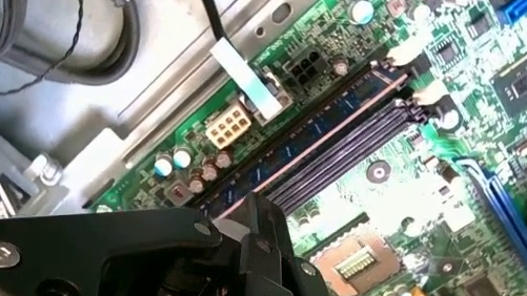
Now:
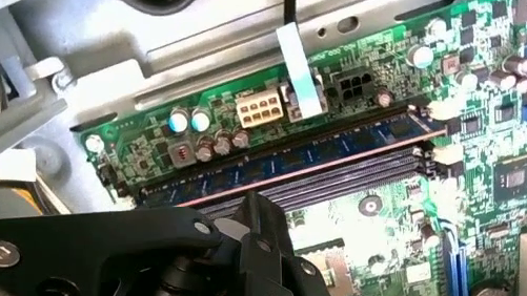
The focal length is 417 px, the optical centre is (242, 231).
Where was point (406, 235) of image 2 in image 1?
[429, 186]
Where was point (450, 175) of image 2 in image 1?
[442, 113]
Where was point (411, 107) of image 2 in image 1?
[374, 63]
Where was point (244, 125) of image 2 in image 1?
[220, 146]
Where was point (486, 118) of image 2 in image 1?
[460, 39]
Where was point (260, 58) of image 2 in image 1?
[214, 79]
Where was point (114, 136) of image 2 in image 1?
[117, 200]
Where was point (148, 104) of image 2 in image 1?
[136, 160]
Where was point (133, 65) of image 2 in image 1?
[107, 133]
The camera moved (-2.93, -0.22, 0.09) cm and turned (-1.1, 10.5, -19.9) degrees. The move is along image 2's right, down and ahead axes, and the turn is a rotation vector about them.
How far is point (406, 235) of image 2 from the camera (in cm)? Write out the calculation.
In image 1: (429, 186)
Lens distortion: small
With the camera's turn undone = (429, 186) rotated by (1.1, -10.5, 19.9) degrees = (350, 231)
Shift in x = 350 - 406 = -56 px
Pixels from centre = 350 - 242 = 108 px
Depth = (focal length · move right - pixels from centre · move ahead) / shift = (417 · (-2.93) - 108 · 0.09) / (-56) = (-1221.81 - 9.72) / (-56) = -1231.53 / (-56) = 22.0 cm
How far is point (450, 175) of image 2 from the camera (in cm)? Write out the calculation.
In image 1: (442, 113)
Lens distortion: small
With the camera's turn undone = (442, 113) rotated by (1.1, -10.5, 19.9) degrees = (383, 171)
Shift in x = 383 - 450 = -67 px
Pixels from centre = 383 - 242 = 141 px
Depth = (focal length · move right - pixels from centre · move ahead) / shift = (417 · (-2.93) - 141 · 0.09) / (-67) = (-1221.81 - 12.69) / (-67) = -1234.5 / (-67) = 18.4 cm
